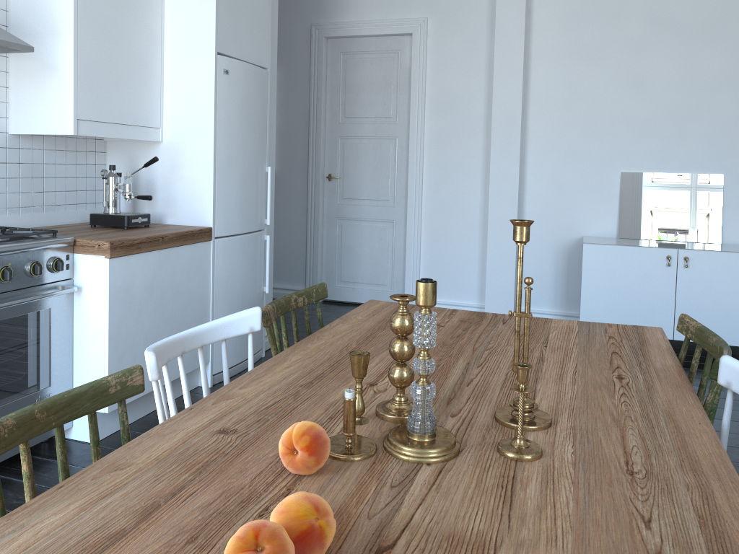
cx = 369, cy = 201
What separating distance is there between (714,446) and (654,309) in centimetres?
338

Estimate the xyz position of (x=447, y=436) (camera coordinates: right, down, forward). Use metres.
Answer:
(0.14, 0.43, 1.16)

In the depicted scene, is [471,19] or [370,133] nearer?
[471,19]

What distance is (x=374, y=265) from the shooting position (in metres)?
5.57

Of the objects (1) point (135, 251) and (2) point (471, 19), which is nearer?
(1) point (135, 251)

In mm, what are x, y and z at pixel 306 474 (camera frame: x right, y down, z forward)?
(-102, 442, 1029)

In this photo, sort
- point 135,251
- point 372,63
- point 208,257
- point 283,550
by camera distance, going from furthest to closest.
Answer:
point 372,63
point 208,257
point 135,251
point 283,550

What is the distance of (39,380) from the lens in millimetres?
2586

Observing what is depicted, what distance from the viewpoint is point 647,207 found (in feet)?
15.7

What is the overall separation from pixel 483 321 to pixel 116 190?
208 centimetres

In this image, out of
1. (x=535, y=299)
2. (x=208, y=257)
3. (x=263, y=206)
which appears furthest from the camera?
(x=535, y=299)

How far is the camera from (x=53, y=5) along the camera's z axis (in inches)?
113

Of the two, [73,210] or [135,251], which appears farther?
[73,210]

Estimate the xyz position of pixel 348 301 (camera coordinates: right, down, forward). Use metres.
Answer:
(-0.19, 0.93, 5.88)

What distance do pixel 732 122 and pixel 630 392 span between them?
12.7ft

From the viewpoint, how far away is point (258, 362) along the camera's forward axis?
12.9 ft

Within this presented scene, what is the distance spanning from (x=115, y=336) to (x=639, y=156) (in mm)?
3869

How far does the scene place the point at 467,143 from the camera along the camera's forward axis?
17.1 feet

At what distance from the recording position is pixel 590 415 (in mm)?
1328

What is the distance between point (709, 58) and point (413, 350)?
4323 millimetres

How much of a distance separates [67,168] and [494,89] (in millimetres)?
3091

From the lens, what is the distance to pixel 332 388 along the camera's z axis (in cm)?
145

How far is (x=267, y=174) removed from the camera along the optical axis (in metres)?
3.98
